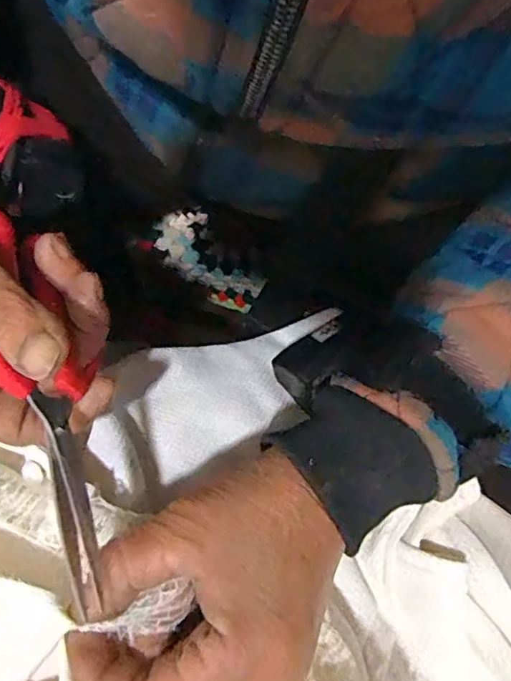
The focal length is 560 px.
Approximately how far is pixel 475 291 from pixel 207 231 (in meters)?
0.27

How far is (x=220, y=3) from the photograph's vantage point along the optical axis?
15.1cm

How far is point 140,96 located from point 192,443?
0.18 m

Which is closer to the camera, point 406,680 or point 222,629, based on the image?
point 222,629

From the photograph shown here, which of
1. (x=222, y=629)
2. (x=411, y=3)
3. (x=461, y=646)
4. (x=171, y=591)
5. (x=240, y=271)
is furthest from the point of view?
(x=240, y=271)

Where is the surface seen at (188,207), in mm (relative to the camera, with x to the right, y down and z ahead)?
(-57, -113, 461)

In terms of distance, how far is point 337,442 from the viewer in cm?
22.8

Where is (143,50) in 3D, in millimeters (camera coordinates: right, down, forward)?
(-39, -100, 185)

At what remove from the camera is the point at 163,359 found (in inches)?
12.52

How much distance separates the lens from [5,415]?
207 mm

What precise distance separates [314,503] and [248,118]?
0.14m

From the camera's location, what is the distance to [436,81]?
6.72 inches

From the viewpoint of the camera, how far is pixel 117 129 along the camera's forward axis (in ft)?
1.37

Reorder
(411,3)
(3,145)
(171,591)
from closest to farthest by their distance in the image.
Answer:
(411,3), (171,591), (3,145)

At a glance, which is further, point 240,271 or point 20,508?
point 240,271

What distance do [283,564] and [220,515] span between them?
0.088 ft

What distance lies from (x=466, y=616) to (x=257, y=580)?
13.6 centimetres

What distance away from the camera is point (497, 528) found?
0.29 m

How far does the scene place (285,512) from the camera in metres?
0.20

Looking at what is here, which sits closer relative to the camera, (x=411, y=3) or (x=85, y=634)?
(x=411, y=3)

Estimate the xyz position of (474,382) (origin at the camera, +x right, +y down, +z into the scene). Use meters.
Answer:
(0.085, 0.016, 0.228)

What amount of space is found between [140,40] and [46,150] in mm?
93

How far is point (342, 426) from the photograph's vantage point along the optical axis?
229 mm
